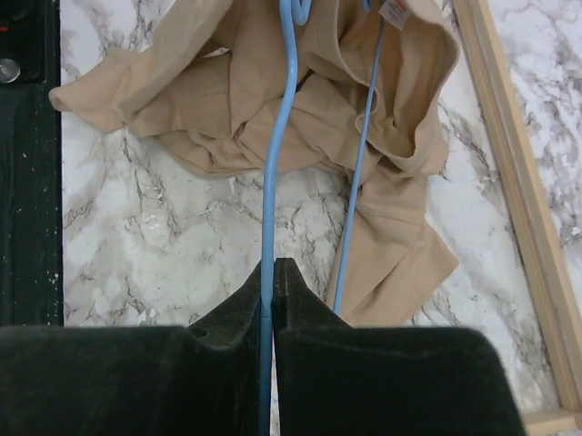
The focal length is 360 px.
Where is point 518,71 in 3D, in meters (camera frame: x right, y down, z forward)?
(0.288, -0.190, 0.451)

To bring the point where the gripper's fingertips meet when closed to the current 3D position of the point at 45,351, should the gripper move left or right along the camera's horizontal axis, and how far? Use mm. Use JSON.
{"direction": "left", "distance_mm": 16}

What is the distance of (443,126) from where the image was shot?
0.424 metres

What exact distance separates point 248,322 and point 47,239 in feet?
1.200

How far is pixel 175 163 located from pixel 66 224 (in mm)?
125

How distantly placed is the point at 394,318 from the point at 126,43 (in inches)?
17.04

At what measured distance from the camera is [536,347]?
1.229ft

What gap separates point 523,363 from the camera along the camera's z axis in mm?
369

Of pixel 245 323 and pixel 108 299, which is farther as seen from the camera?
pixel 108 299

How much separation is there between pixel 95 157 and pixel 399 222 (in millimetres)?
329

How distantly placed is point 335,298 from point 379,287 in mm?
51

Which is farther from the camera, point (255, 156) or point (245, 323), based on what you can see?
point (255, 156)

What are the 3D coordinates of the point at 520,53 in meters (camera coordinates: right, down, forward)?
(0.295, -0.216, 0.458)

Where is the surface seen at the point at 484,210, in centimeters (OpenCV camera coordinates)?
(21.8, -1.1, 40.5)

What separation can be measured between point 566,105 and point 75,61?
595 millimetres

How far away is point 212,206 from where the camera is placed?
1.247 ft

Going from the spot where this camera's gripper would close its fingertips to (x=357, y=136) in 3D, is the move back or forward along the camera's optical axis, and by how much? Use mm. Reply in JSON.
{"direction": "forward", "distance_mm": 196}

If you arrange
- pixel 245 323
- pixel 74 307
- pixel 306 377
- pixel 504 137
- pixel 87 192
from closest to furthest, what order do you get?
1. pixel 306 377
2. pixel 245 323
3. pixel 74 307
4. pixel 87 192
5. pixel 504 137

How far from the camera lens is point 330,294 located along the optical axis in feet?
1.207

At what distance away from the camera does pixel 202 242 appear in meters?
0.371

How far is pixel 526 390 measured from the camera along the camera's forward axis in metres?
0.364

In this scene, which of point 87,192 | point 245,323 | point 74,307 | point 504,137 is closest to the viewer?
point 245,323

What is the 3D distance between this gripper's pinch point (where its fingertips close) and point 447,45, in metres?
0.216

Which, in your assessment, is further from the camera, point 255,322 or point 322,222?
point 322,222

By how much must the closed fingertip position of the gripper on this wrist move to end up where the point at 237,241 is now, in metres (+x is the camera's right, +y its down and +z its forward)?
(-0.050, 0.004, 0.225)

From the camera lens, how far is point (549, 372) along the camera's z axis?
37.0 cm

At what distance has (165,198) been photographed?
0.378 meters
